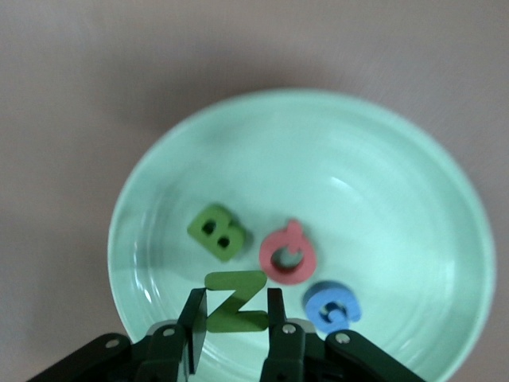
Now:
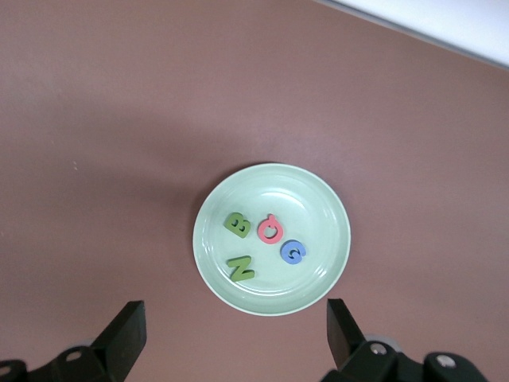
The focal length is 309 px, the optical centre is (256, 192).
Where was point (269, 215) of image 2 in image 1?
[289, 221]
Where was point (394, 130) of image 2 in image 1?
out of view
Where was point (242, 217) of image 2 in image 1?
[229, 217]
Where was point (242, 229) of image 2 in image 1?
[223, 243]
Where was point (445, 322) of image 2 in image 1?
out of view
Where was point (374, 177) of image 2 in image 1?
out of view
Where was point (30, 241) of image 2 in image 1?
out of view
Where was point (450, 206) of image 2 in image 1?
out of view
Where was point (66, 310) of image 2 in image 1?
out of view
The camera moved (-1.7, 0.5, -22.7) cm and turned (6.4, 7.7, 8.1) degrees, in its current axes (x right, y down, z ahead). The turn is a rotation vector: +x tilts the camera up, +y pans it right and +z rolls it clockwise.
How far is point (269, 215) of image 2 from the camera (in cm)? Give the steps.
Match in image 1: (289, 221)
Lens distortion: small
Corrected for the turn = (289, 221) rotated by (-6.4, -7.7, -8.1) degrees = (254, 254)
Parallax in y = 254 - 215 = 39 px
Pixels from centre = 254 - 192 = 62 px
Depth = (focal length × move down - pixels from centre × move ahead) / parallax = (309 × 0.5 - 62 × (-22.7)) / 39 = (154.5 - (-1407.4)) / 39 = 1561.9 / 39 = 40.0 cm
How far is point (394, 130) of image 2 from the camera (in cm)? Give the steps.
Match in image 1: out of view, so can't triangulate
Depth by eye ≈ 39.7 cm
